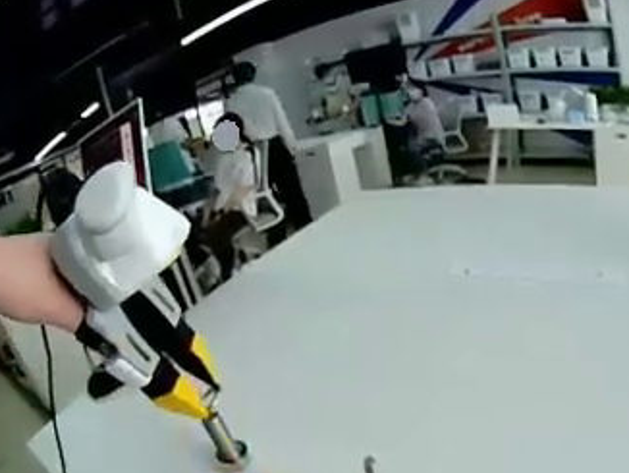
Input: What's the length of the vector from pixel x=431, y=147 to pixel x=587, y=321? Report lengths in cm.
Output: Straight line: 426.2 centimeters.
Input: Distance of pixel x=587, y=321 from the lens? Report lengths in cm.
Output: Depth: 42.5 centimeters.
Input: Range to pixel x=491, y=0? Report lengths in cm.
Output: That's 442.8 centimeters.
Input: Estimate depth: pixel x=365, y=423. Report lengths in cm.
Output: Roughly 37.0 centimeters.
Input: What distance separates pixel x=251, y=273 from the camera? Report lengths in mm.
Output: Somewhere near 869 millimeters.
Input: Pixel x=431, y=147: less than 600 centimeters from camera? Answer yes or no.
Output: yes
